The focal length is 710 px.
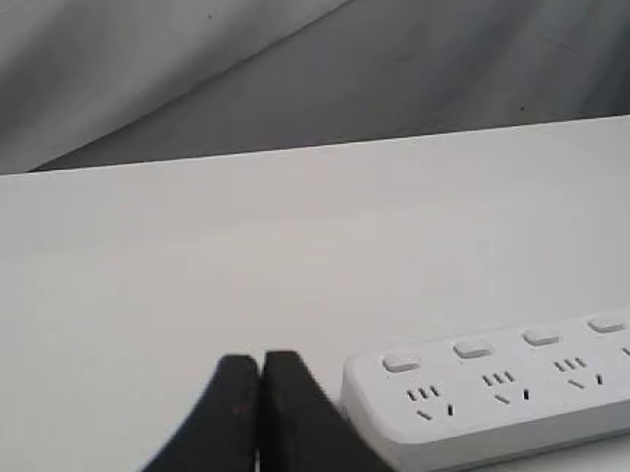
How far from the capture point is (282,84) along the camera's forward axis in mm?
1065

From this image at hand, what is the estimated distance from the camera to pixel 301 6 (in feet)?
3.343

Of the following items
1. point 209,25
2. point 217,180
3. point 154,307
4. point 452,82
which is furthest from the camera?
point 452,82

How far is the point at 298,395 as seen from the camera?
0.358 ft

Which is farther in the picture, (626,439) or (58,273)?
(58,273)

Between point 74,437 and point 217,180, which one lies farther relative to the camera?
point 217,180

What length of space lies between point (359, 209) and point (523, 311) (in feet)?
0.570

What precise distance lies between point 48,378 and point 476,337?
0.782 feet

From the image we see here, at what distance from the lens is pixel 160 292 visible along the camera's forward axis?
481 millimetres

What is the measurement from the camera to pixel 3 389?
1.278 ft

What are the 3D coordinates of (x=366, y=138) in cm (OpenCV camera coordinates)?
(8.3, -15.8, 117.2)

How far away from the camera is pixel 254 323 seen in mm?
450

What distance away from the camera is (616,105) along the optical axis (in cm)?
130.8

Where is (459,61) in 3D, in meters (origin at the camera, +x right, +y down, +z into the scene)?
(0.228, -0.277, 1.168)

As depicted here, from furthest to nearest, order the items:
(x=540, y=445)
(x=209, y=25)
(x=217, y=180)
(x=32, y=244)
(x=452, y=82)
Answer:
(x=452, y=82) → (x=209, y=25) → (x=217, y=180) → (x=32, y=244) → (x=540, y=445)

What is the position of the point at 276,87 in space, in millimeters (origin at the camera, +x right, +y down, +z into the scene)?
(-58, -220, 1063)

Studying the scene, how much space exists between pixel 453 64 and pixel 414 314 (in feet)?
2.580

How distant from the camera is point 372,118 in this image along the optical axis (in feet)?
3.794

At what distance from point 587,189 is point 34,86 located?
0.662 m

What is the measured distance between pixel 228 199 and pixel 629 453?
0.366m

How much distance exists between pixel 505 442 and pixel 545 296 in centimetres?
17.5

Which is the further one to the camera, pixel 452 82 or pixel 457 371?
pixel 452 82

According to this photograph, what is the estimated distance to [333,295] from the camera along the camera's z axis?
482mm
